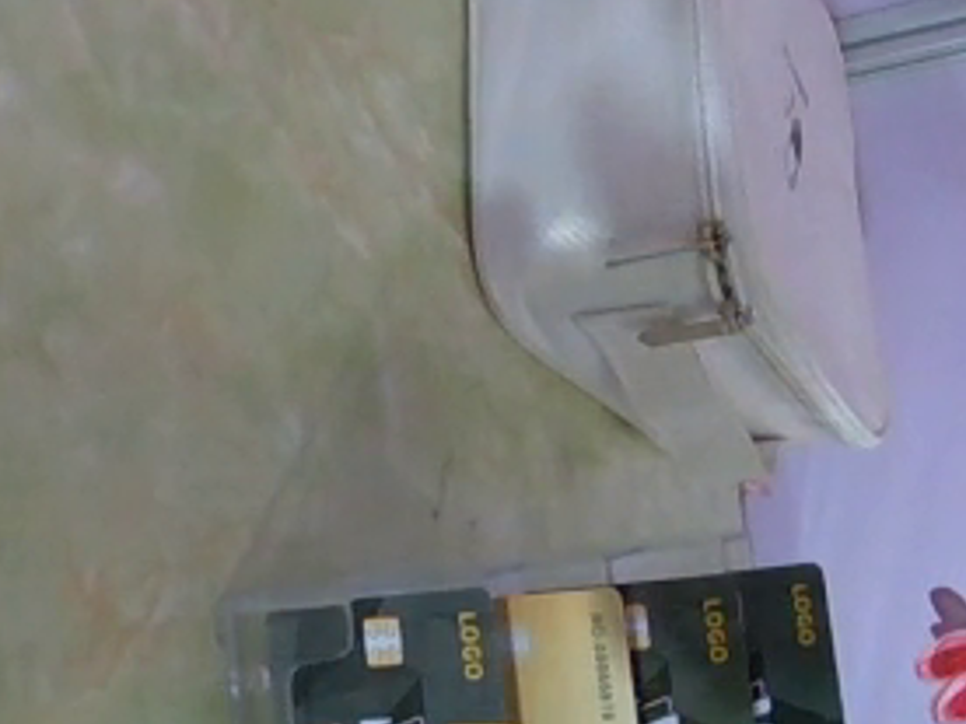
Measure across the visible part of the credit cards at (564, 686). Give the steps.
True size ≈ 2.7 cm
Edges: (516, 692), (630, 678)
Apparent size = √((630 − 516)² + (692 − 678)²) = 115 px
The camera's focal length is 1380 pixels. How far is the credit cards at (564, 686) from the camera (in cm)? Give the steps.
Depth = focal length × true size / apparent size = 1380 × 2.7 / 115 = 32.4 cm
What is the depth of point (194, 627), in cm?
30.5
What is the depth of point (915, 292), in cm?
79.3
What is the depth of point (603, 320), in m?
0.471
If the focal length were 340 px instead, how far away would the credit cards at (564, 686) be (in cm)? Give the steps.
Depth = focal length × true size / apparent size = 340 × 2.7 / 115 = 8.0 cm
